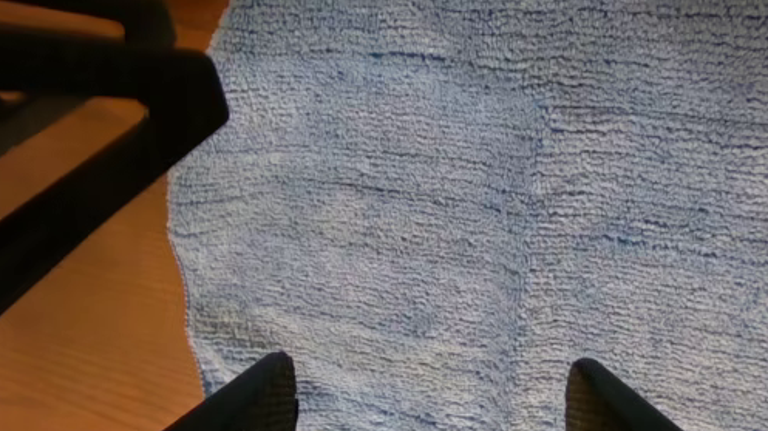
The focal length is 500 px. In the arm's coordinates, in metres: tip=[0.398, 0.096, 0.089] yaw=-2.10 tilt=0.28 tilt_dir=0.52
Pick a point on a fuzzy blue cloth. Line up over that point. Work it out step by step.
Fuzzy blue cloth: pixel (566, 156)
Spot straight below the gripper: (495, 230)
Offset right in the picture ~ 0.024 m
Offset up in the picture ~ 0.029 m
Picture right, in the arm's axes = (cos(yaw), sin(yaw)) = (cos(-2.10), sin(-2.10)) = (-0.505, -0.863)
Picture up, in the arm's axes = (-sin(yaw), cos(yaw)) = (0.863, -0.505)
Move = offset right * picture right + offset up * picture up = 0.024 * (-0.505, -0.863) + 0.029 * (0.863, -0.505) = (0.013, -0.035) m
Goal = tip + move = (0.398, 0.096) + (0.013, -0.035) = (0.411, 0.061) m
Length of the move = sqrt(0.013**2 + (-0.035)**2) = 0.037 m
Lined up to begin with (within 0.02 m)? 0.037 >= 0.02, so no
